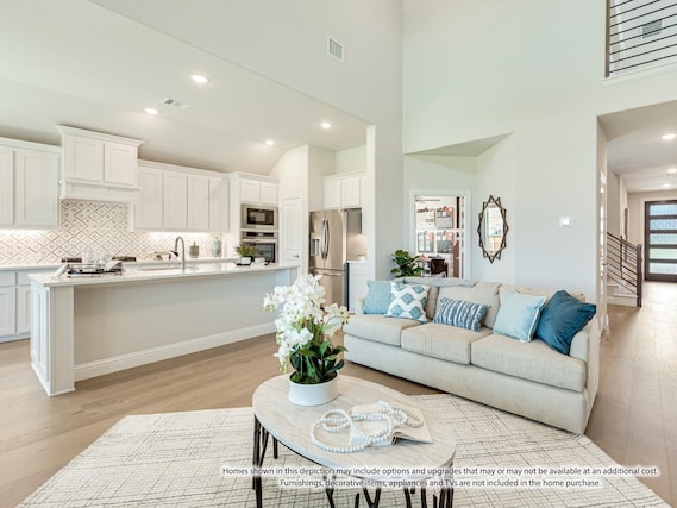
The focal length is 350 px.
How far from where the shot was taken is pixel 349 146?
624 cm

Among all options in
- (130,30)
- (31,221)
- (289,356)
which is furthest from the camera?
(31,221)

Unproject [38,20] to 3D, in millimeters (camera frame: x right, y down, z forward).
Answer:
(-2329, -1817, 2817)

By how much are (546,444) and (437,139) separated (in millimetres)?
4216

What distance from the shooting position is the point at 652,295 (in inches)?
289

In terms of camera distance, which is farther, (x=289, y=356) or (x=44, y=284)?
(x=44, y=284)

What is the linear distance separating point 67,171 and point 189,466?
4531mm

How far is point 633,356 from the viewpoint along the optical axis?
360 cm

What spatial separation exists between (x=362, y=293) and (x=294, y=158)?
2.83 meters

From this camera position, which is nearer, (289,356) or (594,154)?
(289,356)

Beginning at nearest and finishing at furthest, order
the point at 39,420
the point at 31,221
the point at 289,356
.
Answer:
the point at 289,356
the point at 39,420
the point at 31,221

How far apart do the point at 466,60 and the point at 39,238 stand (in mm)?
6421

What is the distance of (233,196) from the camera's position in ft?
21.3

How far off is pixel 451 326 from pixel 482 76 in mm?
3658

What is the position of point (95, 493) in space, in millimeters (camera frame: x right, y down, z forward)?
(-1188, 1175, 1764)

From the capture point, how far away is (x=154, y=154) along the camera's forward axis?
19.2 feet

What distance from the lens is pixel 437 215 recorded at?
306 inches

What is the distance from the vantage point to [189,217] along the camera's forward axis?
240 inches

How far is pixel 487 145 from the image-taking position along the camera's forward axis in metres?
5.01

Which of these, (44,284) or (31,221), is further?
(31,221)

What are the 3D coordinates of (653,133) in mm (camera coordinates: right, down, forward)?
(4277, -1628, 4529)

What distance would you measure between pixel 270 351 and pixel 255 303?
0.82 metres

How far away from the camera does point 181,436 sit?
88.6 inches
